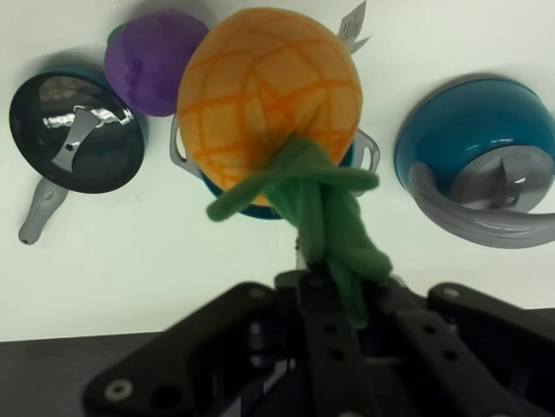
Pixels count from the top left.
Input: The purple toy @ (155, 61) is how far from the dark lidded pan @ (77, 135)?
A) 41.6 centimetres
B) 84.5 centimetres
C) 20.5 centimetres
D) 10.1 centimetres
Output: D
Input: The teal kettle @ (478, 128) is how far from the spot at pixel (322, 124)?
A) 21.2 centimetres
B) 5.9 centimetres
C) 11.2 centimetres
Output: A
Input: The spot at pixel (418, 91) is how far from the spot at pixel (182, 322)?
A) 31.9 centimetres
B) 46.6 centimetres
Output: A
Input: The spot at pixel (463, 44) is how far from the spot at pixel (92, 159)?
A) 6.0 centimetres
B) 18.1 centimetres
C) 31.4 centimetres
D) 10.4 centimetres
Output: C
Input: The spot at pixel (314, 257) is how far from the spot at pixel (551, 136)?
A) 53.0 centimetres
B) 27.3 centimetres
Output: B
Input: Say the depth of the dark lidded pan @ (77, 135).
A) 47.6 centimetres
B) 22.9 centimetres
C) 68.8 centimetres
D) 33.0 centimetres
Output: D
